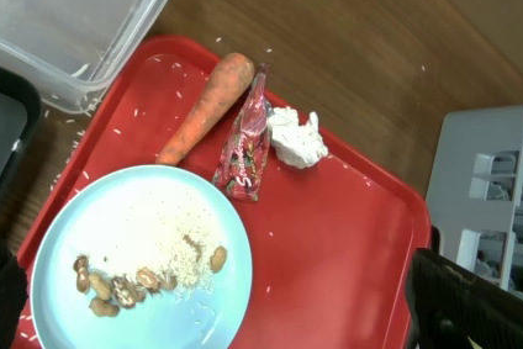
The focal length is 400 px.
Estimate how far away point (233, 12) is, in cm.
42.6
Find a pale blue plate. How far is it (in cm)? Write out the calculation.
Pixel: (169, 323)
Edge pixels: (37, 257), (251, 257)
Size in pixels = 251 - 37 = 214 px
Physical size ~ 18.2 cm
Depth = focal length * physical size / size in pixels = 400 * 18.2 / 214 = 34.0 cm
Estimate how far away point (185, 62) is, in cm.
38.9
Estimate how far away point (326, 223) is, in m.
0.43
